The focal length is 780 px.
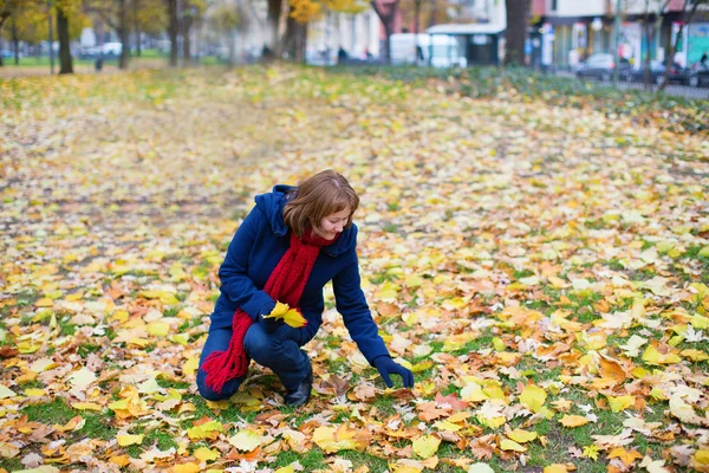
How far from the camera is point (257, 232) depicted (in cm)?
358

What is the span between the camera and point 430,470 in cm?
314

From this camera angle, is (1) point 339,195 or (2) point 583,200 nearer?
(1) point 339,195

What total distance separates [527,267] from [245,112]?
9.71 meters

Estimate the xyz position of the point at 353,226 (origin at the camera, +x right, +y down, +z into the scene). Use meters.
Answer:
(0.00, -0.05, 3.67)

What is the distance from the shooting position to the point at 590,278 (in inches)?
210

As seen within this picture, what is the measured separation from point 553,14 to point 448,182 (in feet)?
137

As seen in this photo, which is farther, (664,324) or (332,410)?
(664,324)

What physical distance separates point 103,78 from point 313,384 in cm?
2037

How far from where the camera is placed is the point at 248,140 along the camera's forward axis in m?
12.3

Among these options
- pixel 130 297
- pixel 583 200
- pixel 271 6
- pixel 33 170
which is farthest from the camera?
pixel 271 6

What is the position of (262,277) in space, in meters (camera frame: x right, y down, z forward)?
(-0.43, 0.19, 3.65)

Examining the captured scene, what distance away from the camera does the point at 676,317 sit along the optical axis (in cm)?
442

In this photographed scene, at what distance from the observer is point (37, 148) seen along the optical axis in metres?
11.9

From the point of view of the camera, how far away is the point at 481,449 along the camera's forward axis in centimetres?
323

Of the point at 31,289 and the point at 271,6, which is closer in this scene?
the point at 31,289

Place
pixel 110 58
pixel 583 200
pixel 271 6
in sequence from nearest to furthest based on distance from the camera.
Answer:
1. pixel 583 200
2. pixel 271 6
3. pixel 110 58

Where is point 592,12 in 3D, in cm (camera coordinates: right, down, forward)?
(1363, -1281, 4481)

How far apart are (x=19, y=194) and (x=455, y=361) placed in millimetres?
6792

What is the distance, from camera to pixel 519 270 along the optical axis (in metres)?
5.63

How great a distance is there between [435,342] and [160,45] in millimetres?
70934

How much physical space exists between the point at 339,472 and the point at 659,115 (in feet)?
32.8

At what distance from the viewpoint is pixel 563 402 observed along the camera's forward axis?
357cm
